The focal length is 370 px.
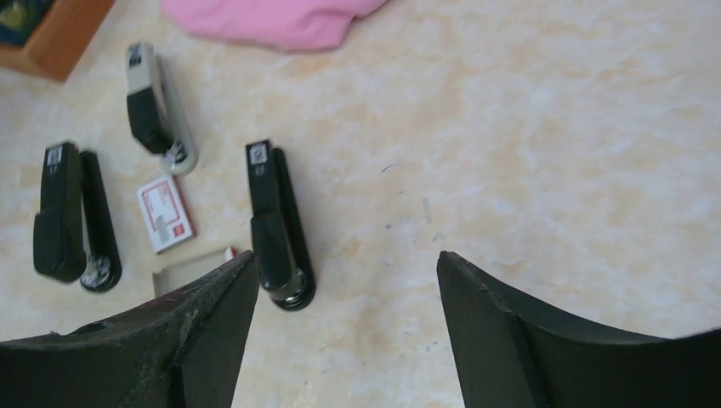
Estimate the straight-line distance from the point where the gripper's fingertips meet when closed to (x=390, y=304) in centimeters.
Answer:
18.3

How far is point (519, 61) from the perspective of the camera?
380mm

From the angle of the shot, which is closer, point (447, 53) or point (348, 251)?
point (348, 251)

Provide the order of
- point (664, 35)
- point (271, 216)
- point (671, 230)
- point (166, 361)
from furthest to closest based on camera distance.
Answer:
point (664, 35) > point (671, 230) > point (271, 216) > point (166, 361)

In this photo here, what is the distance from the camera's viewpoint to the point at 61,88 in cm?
41.6

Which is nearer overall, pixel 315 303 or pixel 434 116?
pixel 315 303

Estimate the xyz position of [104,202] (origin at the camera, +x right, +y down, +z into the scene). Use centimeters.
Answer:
(-25.7, -0.4, 36.4)

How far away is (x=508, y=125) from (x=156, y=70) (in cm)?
36.3

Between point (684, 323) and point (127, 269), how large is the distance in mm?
488

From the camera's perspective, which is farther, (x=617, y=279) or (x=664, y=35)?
(x=664, y=35)

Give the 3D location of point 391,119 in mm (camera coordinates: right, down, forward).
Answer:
(31, -88, 371)

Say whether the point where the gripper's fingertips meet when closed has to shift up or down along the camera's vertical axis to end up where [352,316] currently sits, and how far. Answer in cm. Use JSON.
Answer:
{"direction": "down", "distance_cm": 7.4}

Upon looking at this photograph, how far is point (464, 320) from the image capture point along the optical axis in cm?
11.5

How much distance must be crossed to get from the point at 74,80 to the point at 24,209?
0.513 ft

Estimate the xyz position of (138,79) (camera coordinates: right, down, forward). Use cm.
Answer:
(-21.6, -12.3, 35.3)

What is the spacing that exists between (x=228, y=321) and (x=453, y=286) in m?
0.07

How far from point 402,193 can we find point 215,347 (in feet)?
0.87

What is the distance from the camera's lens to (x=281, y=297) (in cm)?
29.6

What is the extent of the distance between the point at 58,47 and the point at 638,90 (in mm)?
613

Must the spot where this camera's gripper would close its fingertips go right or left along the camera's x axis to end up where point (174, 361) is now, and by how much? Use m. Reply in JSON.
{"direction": "left", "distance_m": 0.036}

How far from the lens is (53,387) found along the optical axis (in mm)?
50

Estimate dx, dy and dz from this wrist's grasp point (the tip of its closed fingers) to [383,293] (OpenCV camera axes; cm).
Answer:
(2.4, 5.6, 17.2)

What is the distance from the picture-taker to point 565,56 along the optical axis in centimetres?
37.8

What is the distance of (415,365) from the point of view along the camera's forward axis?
30.1cm

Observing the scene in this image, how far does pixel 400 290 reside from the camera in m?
0.32

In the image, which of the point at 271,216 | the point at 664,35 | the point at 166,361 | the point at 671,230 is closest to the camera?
the point at 166,361

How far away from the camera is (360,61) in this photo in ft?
1.30
